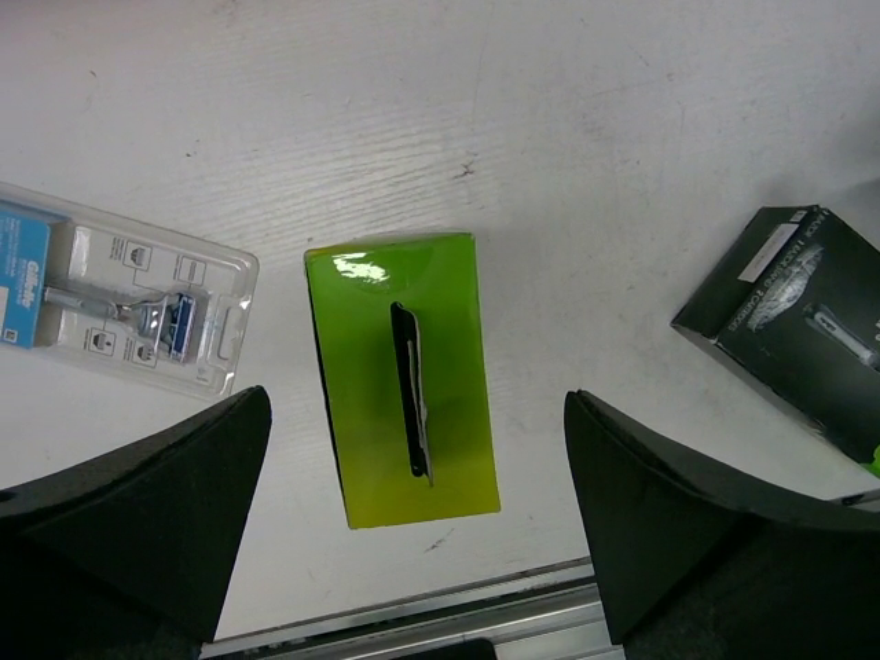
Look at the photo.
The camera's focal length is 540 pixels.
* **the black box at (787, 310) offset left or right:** Right 8 in.
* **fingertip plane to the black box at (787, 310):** 5 in.
